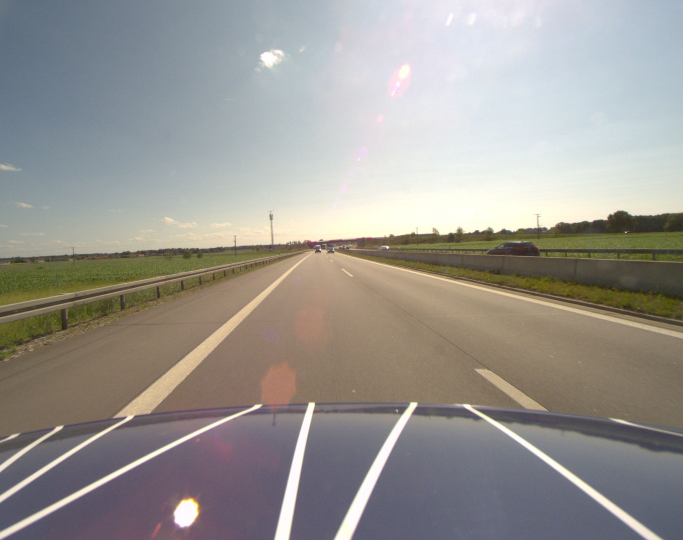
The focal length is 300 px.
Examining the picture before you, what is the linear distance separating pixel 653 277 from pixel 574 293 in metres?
1.59

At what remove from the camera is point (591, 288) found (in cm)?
928

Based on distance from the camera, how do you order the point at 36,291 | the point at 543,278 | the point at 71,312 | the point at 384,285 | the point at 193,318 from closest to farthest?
the point at 71,312
the point at 193,318
the point at 543,278
the point at 384,285
the point at 36,291

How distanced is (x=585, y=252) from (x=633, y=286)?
60.4 ft

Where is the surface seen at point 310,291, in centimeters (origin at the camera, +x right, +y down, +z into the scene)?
(-127, 82, 1162)

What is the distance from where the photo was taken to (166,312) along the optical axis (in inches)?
315

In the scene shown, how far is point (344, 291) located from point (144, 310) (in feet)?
21.6

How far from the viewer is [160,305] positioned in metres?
9.24

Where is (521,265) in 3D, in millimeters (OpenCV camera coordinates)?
(6814, -223, 12424)

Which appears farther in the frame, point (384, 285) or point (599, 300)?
point (384, 285)

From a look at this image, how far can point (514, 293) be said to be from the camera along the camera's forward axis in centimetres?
1052

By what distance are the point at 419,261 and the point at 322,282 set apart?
11.2 meters

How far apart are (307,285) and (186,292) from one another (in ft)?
16.8

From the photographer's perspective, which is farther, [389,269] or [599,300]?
[389,269]

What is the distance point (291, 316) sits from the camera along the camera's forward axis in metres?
7.48

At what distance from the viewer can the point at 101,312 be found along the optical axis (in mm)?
14479

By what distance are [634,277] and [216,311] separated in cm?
1071

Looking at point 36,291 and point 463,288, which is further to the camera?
point 36,291

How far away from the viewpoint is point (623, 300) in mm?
7907

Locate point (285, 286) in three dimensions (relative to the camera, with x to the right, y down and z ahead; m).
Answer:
(-2.52, 0.71, 13.17)

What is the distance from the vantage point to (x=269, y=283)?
14611 millimetres

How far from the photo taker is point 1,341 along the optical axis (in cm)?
1238

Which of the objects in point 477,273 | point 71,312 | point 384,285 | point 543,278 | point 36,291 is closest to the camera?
point 71,312
